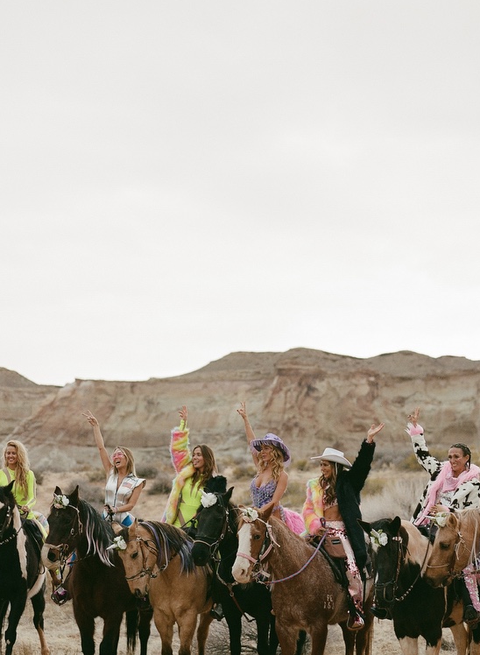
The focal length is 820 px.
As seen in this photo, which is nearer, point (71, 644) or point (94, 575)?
point (94, 575)

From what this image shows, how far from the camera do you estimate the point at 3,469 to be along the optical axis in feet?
33.3

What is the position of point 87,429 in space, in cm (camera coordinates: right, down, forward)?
(-1007, 675, 5421)

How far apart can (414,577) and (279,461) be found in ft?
6.62

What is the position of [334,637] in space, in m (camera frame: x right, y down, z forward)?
(1.39, 4.58, 12.00)

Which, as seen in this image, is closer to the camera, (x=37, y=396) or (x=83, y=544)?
(x=83, y=544)

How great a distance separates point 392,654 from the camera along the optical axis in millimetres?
10996

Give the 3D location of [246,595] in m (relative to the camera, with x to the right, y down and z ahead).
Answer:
(0.07, 2.84, 8.66)

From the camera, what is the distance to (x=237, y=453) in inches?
1936

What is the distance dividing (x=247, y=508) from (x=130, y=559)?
4.83 feet

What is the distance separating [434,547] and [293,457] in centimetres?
3979

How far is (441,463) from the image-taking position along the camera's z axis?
382 inches

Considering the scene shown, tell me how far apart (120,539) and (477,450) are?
29580mm

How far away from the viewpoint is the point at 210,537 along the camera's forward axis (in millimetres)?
8092

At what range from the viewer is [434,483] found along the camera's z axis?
8.83 meters

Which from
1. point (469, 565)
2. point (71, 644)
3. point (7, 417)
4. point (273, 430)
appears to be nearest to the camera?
point (469, 565)

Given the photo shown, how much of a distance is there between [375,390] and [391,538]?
47067 millimetres

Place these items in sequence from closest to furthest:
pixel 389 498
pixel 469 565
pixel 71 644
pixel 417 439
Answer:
pixel 469 565, pixel 417 439, pixel 71 644, pixel 389 498

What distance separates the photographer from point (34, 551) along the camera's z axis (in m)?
9.88

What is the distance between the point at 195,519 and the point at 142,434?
1877 inches

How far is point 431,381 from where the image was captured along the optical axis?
178ft

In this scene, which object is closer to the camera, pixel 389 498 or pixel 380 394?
pixel 389 498

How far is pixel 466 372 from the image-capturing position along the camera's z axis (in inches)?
2124
